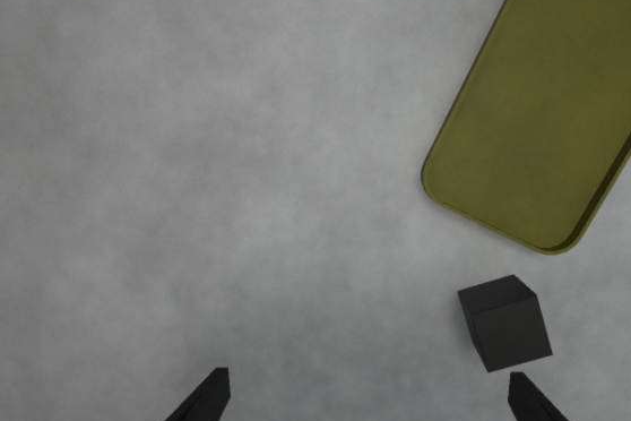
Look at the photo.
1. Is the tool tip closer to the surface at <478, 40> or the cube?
cube
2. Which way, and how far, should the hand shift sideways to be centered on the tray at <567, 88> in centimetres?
10.0 to the right
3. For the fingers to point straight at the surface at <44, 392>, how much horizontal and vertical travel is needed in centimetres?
20.0 to the left, then 7.1 down
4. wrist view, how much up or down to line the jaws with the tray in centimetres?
10.7 up
